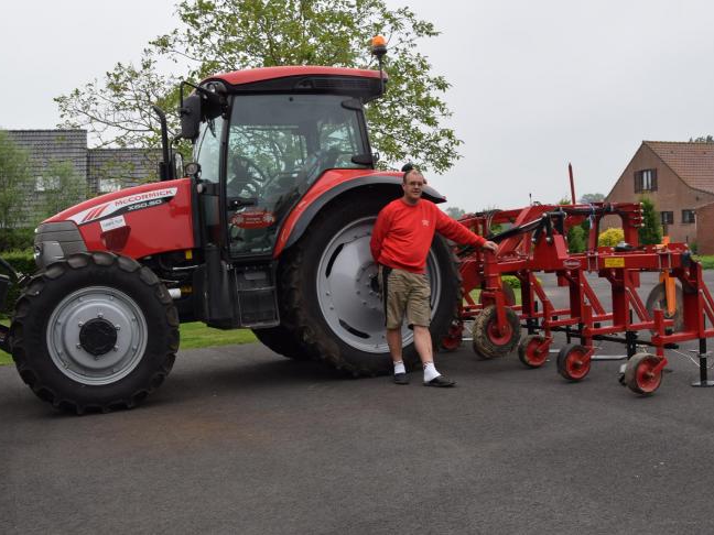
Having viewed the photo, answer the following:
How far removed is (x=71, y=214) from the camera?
6.43 metres

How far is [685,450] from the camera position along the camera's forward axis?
14.6 feet

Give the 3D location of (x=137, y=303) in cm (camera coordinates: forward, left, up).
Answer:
(599, 162, -26)

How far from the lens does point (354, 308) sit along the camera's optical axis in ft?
22.8

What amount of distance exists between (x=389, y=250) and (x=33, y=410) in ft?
9.97

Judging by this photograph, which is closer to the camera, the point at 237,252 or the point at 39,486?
the point at 39,486

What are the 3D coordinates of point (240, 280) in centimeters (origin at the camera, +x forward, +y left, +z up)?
(662, 95, -10)

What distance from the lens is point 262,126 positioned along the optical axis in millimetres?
6741

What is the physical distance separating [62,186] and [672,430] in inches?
1046

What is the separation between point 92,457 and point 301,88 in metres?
3.56

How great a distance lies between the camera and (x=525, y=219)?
7.76 meters

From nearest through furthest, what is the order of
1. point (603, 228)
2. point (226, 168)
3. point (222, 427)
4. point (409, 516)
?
point (409, 516)
point (222, 427)
point (226, 168)
point (603, 228)

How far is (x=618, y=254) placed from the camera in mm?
7123

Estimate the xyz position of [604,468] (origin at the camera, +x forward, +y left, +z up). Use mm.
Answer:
(4171, -1256, -1022)

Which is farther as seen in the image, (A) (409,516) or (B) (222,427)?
(B) (222,427)

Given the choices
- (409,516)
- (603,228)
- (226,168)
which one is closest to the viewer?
(409,516)

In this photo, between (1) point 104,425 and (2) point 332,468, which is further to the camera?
(1) point 104,425

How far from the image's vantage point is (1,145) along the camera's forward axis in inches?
1078

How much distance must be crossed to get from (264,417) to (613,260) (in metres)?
3.30

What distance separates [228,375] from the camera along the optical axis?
7699mm

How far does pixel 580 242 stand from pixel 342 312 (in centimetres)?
3323

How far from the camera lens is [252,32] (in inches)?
710

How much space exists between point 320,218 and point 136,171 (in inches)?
730
